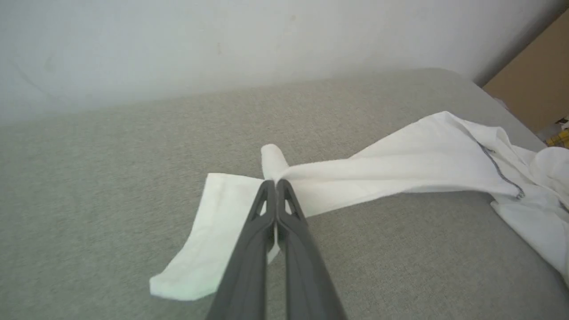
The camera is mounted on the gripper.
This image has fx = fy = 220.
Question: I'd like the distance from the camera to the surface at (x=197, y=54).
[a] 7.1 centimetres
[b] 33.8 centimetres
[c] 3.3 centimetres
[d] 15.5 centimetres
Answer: [b] 33.8 centimetres

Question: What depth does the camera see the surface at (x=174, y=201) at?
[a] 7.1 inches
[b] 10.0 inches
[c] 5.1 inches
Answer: [a] 7.1 inches

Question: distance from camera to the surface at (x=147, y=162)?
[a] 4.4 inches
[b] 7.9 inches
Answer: [b] 7.9 inches

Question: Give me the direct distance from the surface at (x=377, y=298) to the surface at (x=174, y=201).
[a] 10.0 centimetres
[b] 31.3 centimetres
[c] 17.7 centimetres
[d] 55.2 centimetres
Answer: [c] 17.7 centimetres

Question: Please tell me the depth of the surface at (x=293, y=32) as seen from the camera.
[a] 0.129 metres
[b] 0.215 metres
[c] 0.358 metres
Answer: [c] 0.358 metres

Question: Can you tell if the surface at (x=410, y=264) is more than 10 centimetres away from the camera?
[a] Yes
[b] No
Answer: [a] Yes

